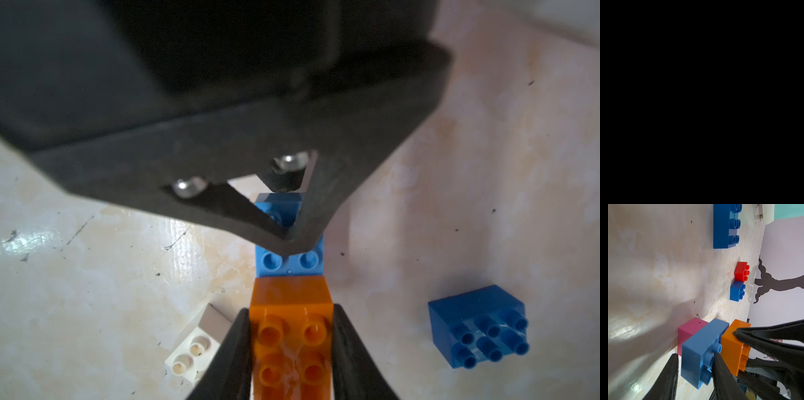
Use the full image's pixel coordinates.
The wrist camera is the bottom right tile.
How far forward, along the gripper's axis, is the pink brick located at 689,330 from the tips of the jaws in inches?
Approximately 0.8 in

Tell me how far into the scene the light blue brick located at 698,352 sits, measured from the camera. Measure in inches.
Approximately 3.1 in

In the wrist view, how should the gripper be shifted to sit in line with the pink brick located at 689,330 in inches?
0.2 in to the left / 0.5 in up

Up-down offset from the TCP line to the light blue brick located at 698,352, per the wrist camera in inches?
0.7 in up

